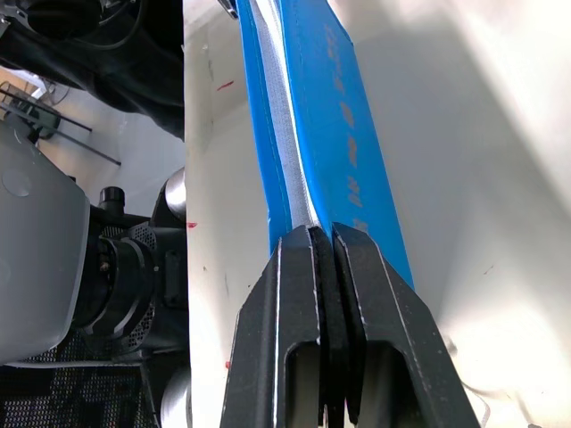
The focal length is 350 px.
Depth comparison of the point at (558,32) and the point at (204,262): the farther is the point at (204,262).
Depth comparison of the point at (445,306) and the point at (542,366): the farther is the point at (445,306).
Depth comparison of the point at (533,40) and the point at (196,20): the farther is the point at (196,20).
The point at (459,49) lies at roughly 17.3cm from the camera.
